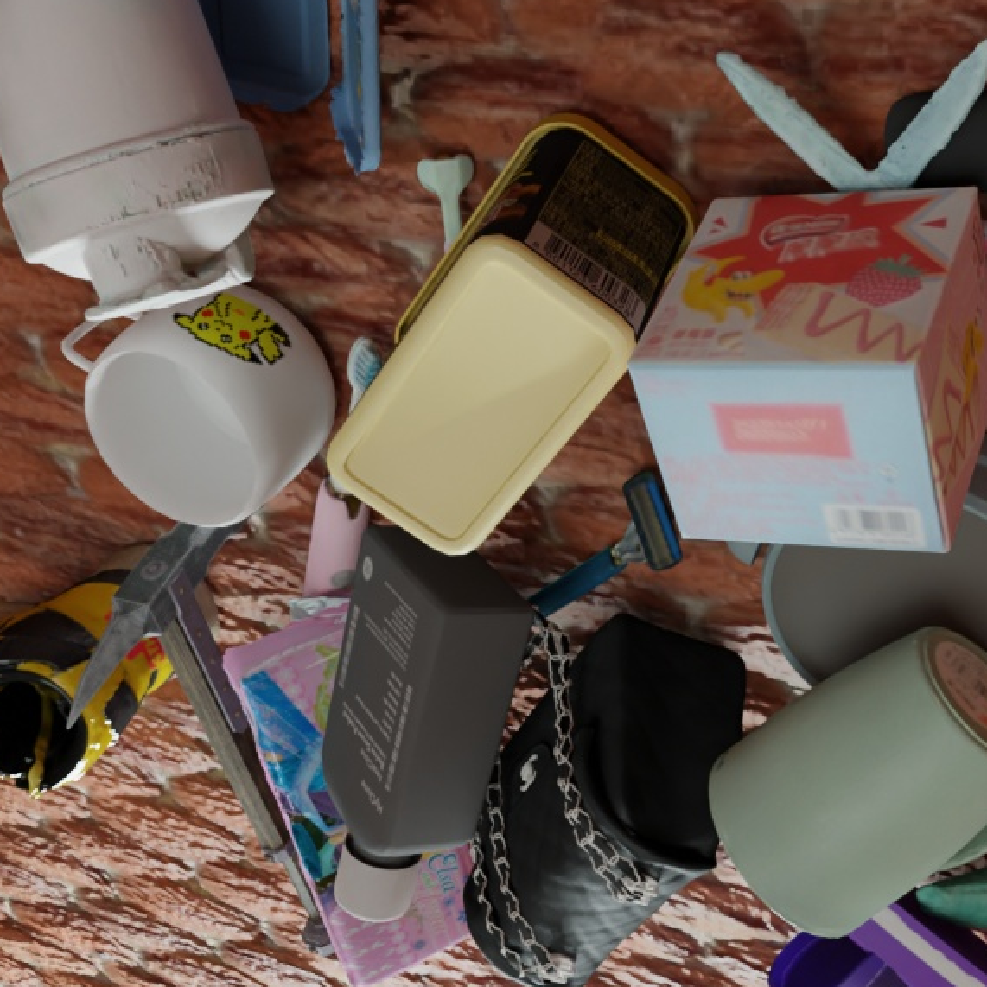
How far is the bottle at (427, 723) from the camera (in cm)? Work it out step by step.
Opposite edges: (452, 555), (377, 920)
Actual size: about 16.5 cm
Apparent size = sqrt((452 - 377)^2 + (920 - 555)^2) = 373 px
Focal length: about 1590 px
Depth = focal length * actual size / apparent size = 1590 * 16.5 / 373 = 70.3 cm
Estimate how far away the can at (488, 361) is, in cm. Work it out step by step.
Opposite edges: (640, 156), (391, 522)
Actual size: about 16.1 cm
Apparent size = sqrt((640 - 391)^2 + (522 - 156)^2) = 443 px
Depth = focal length * actual size / apparent size = 1590 * 16.1 / 443 = 57.8 cm
